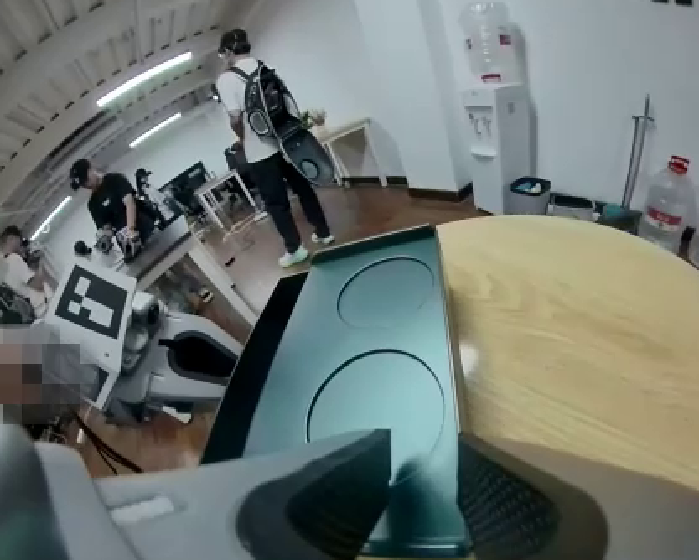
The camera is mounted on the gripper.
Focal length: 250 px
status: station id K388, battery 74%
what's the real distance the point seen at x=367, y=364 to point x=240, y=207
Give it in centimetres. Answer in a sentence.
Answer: As the crow flies, the point seen at x=367, y=364 to point x=240, y=207 is 528.4 cm.
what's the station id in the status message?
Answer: the station id is K388.
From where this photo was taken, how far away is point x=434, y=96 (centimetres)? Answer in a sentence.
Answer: From the viewpoint of this photo, point x=434, y=96 is 138.6 cm away.
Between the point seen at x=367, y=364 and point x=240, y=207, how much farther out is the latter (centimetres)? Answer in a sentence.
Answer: Relative to the camera, point x=240, y=207 is deeper than the point seen at x=367, y=364 by 464.5 cm.
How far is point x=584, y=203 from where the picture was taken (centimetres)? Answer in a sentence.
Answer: The estimated depth of point x=584, y=203 from the camera is 100.2 cm.
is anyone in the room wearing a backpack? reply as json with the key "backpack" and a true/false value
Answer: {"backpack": true}
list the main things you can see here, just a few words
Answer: green tray, round wooden table, water dispenser, people, gripper
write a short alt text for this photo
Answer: a wrist camera view of a dark green tray with circular recesses on a wooden table, with people working in the room behind.
